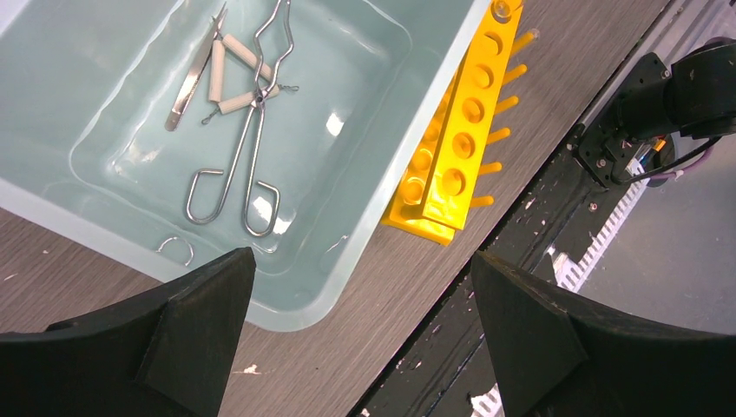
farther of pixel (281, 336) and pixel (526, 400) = Pixel (281, 336)
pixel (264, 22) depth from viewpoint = 34.3 cm
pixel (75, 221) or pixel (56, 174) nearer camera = Pixel (75, 221)
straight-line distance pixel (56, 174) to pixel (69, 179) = 1.1 cm
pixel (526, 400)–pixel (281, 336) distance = 27.9 cm
